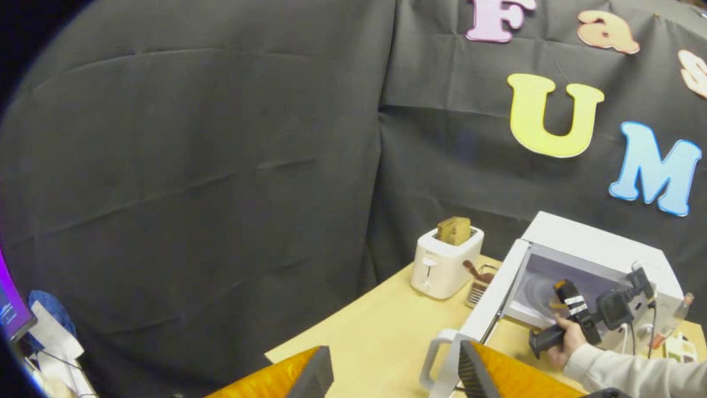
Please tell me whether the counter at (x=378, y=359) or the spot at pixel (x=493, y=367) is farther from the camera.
The counter at (x=378, y=359)
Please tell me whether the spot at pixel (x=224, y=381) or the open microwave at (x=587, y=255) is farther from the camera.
The spot at pixel (x=224, y=381)
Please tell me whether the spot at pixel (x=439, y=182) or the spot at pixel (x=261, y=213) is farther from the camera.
The spot at pixel (x=439, y=182)
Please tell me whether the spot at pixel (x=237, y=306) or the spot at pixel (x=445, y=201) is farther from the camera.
The spot at pixel (x=445, y=201)
